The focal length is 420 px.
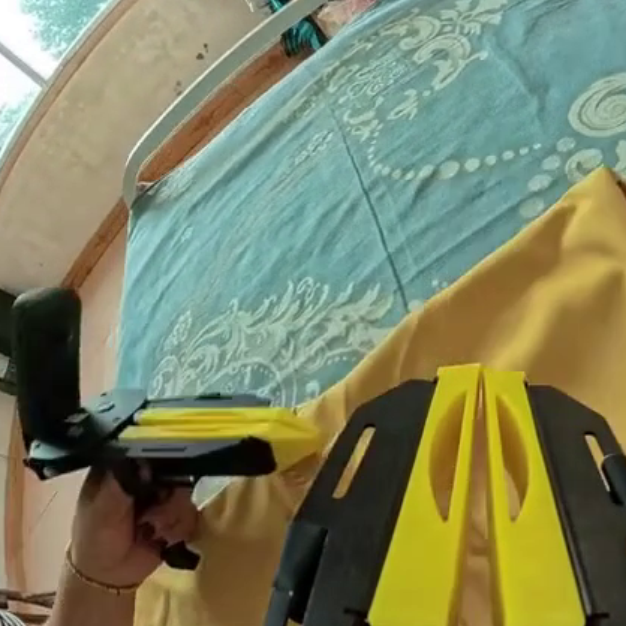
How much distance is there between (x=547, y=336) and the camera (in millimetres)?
204

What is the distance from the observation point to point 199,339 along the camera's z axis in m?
0.471

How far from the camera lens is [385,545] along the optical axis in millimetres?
66

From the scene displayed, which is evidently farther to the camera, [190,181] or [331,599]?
[190,181]

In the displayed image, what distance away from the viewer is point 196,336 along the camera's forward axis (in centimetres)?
47.7

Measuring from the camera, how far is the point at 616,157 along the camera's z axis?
0.767ft

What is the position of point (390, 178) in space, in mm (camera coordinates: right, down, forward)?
(64, -123, 378)

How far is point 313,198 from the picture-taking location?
0.444 metres

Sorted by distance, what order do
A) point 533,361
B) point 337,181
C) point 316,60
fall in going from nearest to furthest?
point 533,361 → point 337,181 → point 316,60

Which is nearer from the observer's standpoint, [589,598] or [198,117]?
[589,598]

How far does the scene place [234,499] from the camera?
0.319 meters

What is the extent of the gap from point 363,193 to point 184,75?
8.810ft

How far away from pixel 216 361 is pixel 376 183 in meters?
0.228

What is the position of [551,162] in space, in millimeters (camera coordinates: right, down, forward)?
(165, -119, 270)

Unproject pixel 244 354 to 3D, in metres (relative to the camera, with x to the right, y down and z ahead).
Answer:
(-0.064, 0.036, 0.404)

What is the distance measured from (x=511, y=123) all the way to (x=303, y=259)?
22.1 centimetres

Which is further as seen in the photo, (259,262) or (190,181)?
(190,181)

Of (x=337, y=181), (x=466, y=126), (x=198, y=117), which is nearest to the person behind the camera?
(x=466, y=126)

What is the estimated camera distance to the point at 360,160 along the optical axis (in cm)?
42.3

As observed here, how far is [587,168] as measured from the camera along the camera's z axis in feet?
0.808

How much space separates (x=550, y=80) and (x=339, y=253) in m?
0.246

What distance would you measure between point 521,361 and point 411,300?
4.18 inches

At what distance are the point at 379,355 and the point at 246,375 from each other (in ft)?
0.548
